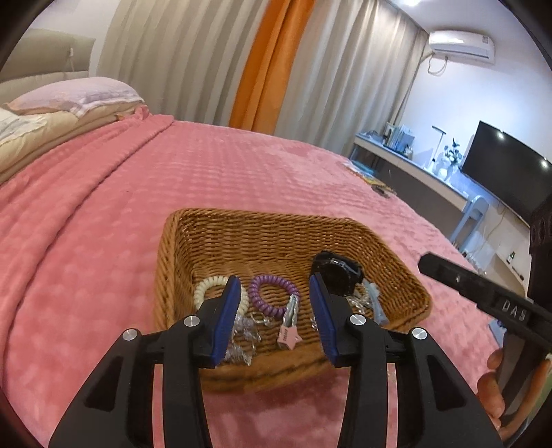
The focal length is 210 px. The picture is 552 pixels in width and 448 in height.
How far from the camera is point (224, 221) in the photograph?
240 millimetres

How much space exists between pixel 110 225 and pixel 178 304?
20.0 cm

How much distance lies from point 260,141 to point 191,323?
100.6 centimetres

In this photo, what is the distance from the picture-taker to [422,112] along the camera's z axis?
162.7cm

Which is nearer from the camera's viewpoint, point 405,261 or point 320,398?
point 320,398

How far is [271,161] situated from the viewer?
0.690 metres

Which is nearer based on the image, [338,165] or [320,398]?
[320,398]

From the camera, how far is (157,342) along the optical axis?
63 mm

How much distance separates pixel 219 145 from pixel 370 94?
74.87 inches

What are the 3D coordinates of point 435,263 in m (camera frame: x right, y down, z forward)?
(0.123, 0.027, 0.128)

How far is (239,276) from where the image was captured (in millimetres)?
231

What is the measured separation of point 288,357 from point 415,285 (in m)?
0.202

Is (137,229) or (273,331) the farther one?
(137,229)

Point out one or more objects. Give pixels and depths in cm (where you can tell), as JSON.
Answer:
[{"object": "black watch", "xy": [336, 272], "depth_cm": 21.6}, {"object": "TV", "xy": [507, 169]}, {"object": "wicker basket", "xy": [262, 234], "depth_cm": 26.2}, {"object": "pink star charm", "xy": [289, 338], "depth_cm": 16.7}, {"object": "desk", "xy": [414, 165], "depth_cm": 130.1}, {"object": "purple coil band", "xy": [273, 293]}]

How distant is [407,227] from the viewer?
0.567 meters

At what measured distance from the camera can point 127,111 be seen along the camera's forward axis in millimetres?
722

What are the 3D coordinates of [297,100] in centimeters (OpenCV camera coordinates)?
(19.4, -115.5, 167.1)

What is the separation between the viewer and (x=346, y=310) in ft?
0.274
